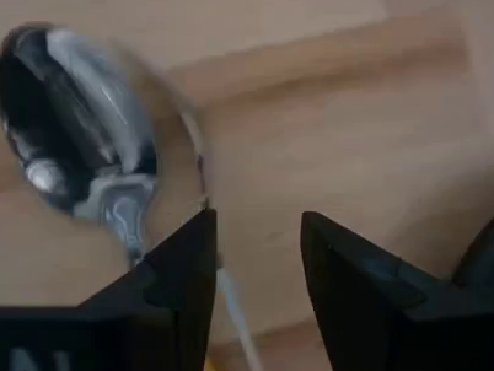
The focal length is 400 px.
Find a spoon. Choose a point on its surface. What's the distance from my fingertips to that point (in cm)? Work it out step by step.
Where the fingertips would meet: pixel (265, 231), depth ≈ 11.0 cm
Spoon: pixel (78, 152), depth ≈ 11.8 cm
Forward = object depth - fingertip depth = 11.8 - 11.0 = 0.8 cm
Right of the fingertips ≈ -5.5 cm
Down from the fingertips ≈ -2.2 cm
Distance = √(forward² + right² + down²) = √(0.8² + (-5.5)² + (-2.2)²) = 6.0 cm
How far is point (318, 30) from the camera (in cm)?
13.5
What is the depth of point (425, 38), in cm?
13.9
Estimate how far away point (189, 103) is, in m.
0.131
